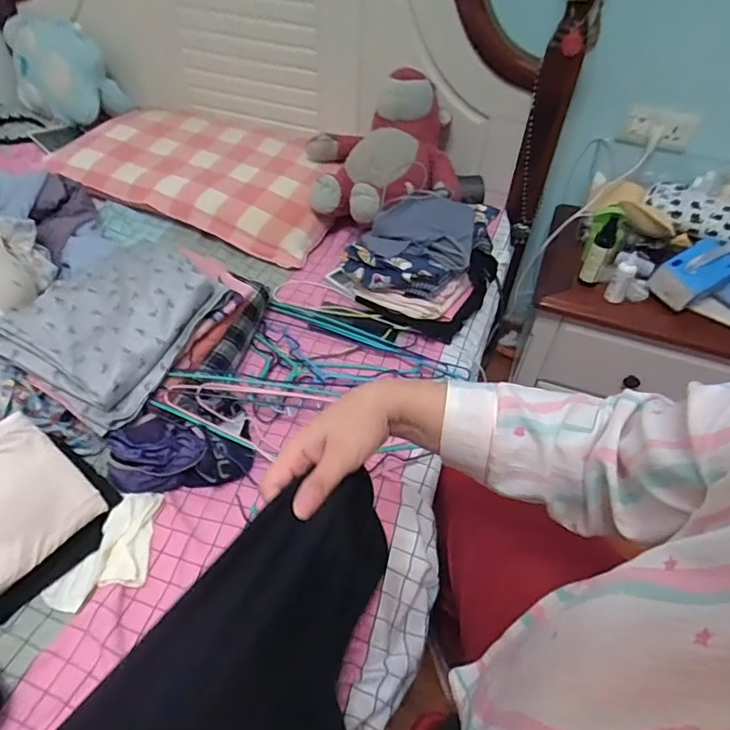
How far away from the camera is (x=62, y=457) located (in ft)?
2.18

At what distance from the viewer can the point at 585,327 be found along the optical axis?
3.378ft

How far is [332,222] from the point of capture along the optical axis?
108.9 cm

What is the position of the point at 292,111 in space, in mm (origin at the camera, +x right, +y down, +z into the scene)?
(-177, -622, 1275)

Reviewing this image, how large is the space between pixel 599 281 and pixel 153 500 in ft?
3.05

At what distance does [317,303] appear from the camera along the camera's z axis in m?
1.01

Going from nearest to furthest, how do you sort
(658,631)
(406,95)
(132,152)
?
(658,631) < (406,95) < (132,152)

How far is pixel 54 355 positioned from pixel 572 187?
3.877 feet

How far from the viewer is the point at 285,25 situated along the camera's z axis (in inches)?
45.94

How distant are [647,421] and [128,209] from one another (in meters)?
1.14

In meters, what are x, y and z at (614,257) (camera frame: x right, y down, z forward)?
(0.513, -0.220, 1.069)

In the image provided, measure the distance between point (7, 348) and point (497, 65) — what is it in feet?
3.23

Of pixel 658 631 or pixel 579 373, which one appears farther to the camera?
pixel 579 373

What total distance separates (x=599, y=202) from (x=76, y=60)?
1.30 metres

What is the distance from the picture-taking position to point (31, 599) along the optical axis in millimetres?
618

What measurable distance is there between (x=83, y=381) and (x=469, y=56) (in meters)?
0.92

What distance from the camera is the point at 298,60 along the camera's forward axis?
3.951 feet

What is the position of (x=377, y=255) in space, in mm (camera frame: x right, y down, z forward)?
(22, -187, 889)

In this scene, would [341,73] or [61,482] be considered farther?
[341,73]

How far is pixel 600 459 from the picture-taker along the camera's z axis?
41.2 centimetres

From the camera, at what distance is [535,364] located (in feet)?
3.83

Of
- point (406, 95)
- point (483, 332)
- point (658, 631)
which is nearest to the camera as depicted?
point (658, 631)

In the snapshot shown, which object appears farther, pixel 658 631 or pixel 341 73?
pixel 341 73
